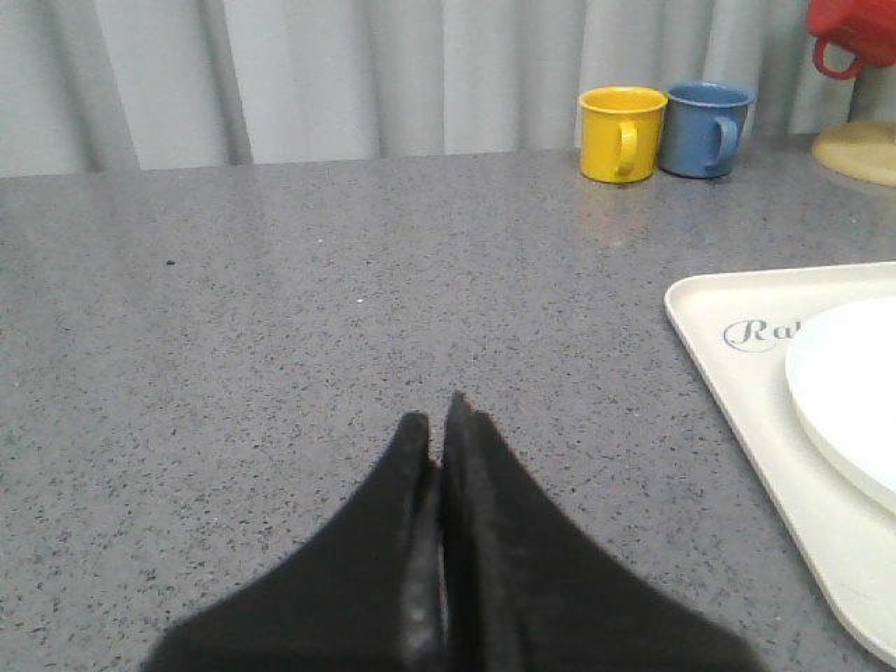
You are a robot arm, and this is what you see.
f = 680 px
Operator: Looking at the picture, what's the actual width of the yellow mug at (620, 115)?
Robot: Probably around 2.6 inches.
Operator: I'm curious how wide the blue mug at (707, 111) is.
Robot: Around 2.6 inches across.
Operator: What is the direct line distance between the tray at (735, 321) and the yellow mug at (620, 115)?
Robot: The distance is about 9.3 inches.
